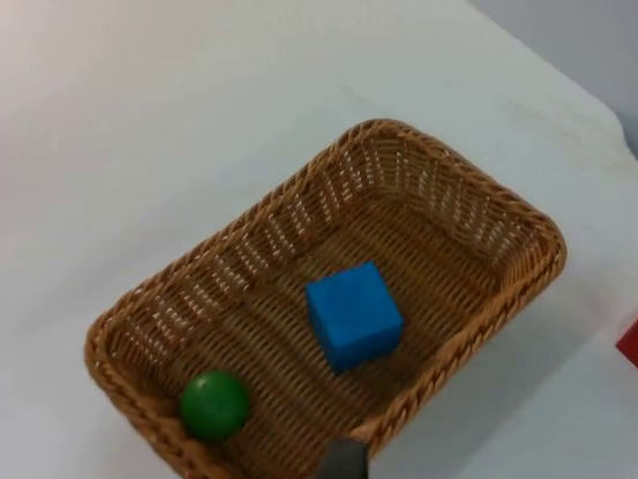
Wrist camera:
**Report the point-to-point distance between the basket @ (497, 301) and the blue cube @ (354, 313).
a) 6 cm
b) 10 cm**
b

